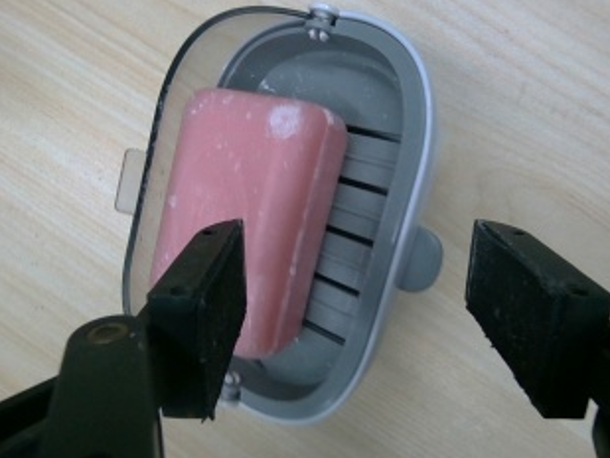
**Question:** What is the depth value of the spot at column 308, row 263 in cm? Return JSON.
**Answer:** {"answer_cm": 15.4}

**Question:** i need the depth for the spot at column 496, row 293
Give it in cm. Return JSON.
**Answer:** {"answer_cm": 8.7}

**Question:** Estimate how far from the lens the spot at column 222, row 152 is. Give it in cm. Return JSON.
**Answer:** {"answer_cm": 15.3}

**Question:** Looking at this photo, what's the depth of the spot at column 435, row 76 in cm? Return JSON.
**Answer:** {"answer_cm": 16.9}

**Question:** Work out how much farther the spot at column 453, row 99 lies from the camera than the spot at column 299, row 133 does. Give it in cm. Return JSON.
**Answer:** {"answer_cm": 2.6}

**Question:** How far away does the spot at column 506, row 202 sit from the point where this was shot in cm? Return JSON.
**Answer:** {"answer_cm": 16.9}

